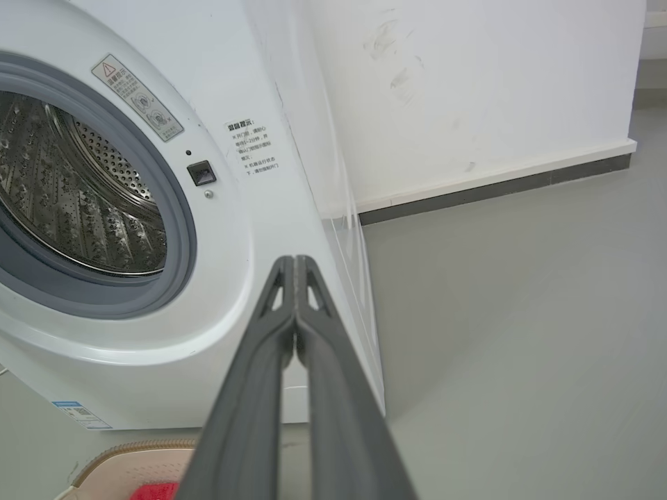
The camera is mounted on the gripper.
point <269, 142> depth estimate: 27.4 cm.
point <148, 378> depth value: 49.6 cm.
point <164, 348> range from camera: 47.4 cm.
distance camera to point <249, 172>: 29.0 cm.
